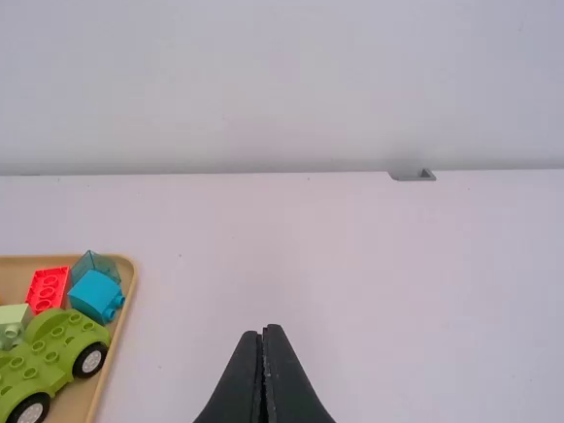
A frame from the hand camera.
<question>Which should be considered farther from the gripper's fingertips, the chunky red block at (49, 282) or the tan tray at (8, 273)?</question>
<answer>the tan tray</answer>
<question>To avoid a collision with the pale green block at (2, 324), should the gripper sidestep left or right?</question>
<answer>right</answer>
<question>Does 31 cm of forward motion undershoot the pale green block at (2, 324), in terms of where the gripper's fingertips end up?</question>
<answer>no</answer>
